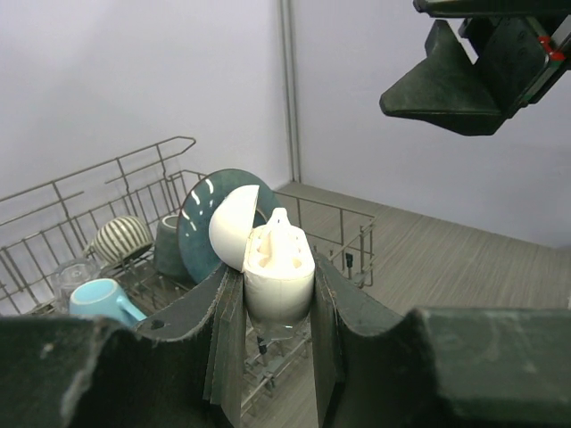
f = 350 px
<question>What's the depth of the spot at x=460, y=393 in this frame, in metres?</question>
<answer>around 0.030 metres</answer>
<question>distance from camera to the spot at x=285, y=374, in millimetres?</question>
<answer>around 476 millimetres</answer>
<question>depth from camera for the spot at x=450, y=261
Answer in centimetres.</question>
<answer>around 66.9 centimetres</answer>
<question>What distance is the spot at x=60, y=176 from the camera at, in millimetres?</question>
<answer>around 617 millimetres</answer>
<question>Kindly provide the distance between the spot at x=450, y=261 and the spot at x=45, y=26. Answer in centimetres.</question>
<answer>around 80.4 centimetres</answer>
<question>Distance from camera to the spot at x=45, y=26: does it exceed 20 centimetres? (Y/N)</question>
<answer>Y</answer>
